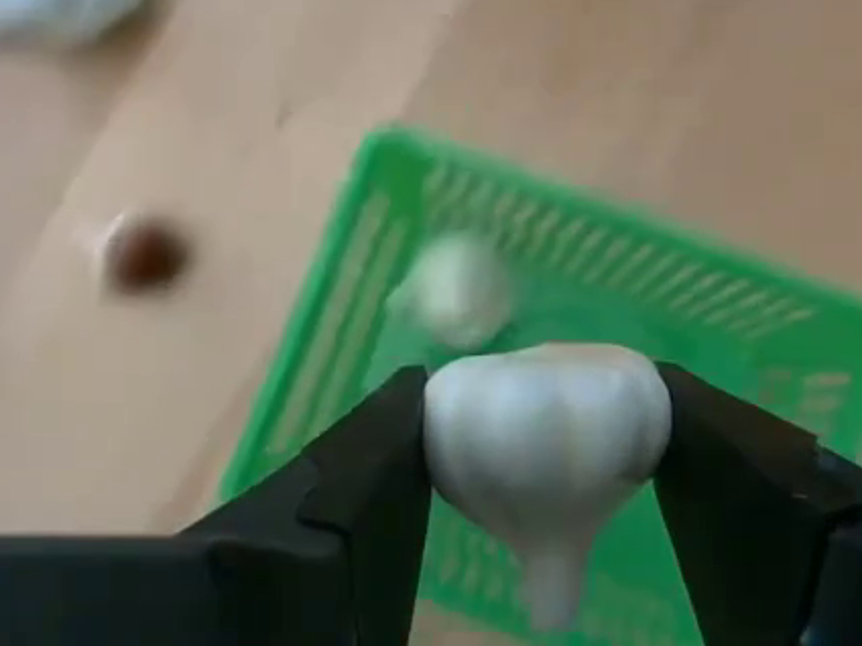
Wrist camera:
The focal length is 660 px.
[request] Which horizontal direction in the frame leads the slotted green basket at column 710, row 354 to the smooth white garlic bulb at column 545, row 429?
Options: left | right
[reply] left
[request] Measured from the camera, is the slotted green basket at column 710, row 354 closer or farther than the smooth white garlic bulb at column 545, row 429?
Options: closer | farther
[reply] farther
